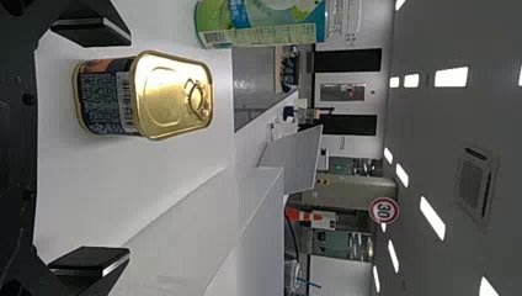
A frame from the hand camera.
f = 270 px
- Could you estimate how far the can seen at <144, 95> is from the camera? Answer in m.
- From the lens, the can seen at <144, 95> is about 0.160 m away.
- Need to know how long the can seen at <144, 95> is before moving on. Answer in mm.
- At full length, the can seen at <144, 95> measures close to 106 mm.
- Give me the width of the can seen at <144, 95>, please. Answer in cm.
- The can seen at <144, 95> is approximately 4.9 cm in width.
